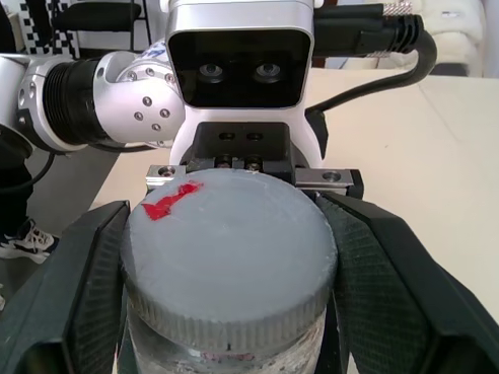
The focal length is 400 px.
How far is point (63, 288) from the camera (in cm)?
6.6
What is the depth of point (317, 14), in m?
0.130
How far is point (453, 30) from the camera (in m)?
0.941
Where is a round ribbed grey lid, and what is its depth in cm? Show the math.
Pixel: (229, 250)
Edge pixels: (124, 260), (335, 260)
Size in the image = 335 - 124 = 211 px
Real size ≈ 4.4 cm
Depth = focal length * real size / size in the image = 400 * 4.4 / 211 = 8.3 cm
